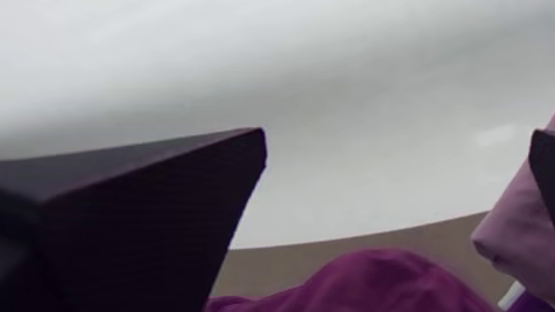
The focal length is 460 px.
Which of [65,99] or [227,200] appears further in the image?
[65,99]

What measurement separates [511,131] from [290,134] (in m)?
0.198

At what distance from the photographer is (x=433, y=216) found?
359mm

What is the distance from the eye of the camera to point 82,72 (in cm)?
43.6

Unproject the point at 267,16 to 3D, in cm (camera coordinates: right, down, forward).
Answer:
(-0.9, -10.8, 35.1)

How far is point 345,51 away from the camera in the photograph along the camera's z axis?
14.24 inches

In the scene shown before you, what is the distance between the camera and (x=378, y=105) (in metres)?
0.389

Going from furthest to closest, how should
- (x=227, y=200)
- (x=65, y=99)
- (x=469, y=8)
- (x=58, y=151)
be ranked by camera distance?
(x=58, y=151)
(x=65, y=99)
(x=469, y=8)
(x=227, y=200)

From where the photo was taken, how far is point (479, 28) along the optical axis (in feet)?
1.060

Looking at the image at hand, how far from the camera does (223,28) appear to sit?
367mm

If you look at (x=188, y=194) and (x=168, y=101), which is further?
(x=168, y=101)

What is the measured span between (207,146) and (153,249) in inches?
0.89

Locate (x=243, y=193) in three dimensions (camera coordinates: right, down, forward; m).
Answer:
(-0.008, 0.008, 0.102)

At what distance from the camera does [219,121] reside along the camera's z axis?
444 millimetres

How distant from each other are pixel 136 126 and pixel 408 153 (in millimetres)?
277

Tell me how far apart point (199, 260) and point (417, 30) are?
0.300 meters

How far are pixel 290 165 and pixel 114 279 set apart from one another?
0.378 m

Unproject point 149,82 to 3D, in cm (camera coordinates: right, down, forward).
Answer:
(-12.3, -6.3, 42.6)

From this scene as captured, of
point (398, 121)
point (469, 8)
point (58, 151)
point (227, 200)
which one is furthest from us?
point (58, 151)

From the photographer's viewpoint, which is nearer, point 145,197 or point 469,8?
point 145,197

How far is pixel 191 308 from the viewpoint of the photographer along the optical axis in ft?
0.284

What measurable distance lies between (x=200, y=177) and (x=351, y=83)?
1.031 feet

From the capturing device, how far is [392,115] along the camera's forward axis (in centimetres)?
38.5
